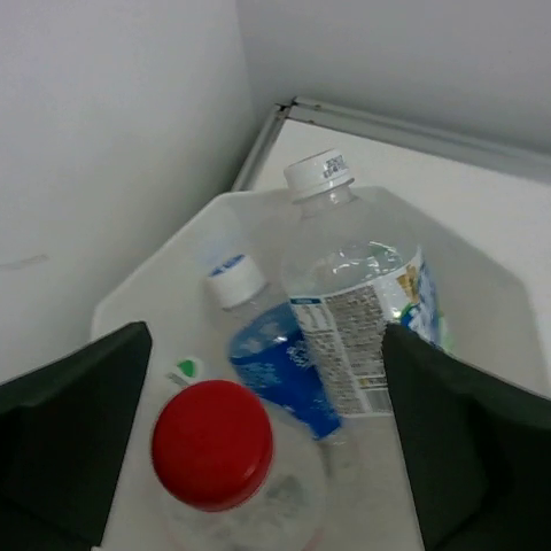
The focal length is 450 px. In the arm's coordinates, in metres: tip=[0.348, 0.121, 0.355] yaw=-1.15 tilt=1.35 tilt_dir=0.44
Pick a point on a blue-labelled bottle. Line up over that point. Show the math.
Blue-labelled bottle: pixel (269, 356)
Going straight down, the gripper lands at: (286, 405)
Error right in the picture ≈ -0.009 m
Error up in the picture ≈ 0.025 m
Picture right, in the arm's axes = (cos(yaw), sin(yaw)) = (cos(-1.15), sin(-1.15)) = (0.408, -0.913)
Picture up, in the arm's axes = (-sin(yaw), cos(yaw)) = (0.913, 0.408)
Move = error right × picture right + error up × picture up = -0.009 × (0.408, -0.913) + 0.025 × (0.913, 0.408) = (0.019, 0.018) m
Target = tip + move = (0.348, 0.121) + (0.019, 0.018) = (0.367, 0.139) m
Length of the move = √(0.019² + 0.018²) = 0.026 m
Lined up to begin with (within 0.02 m)? 0.026 ≥ 0.02, so no
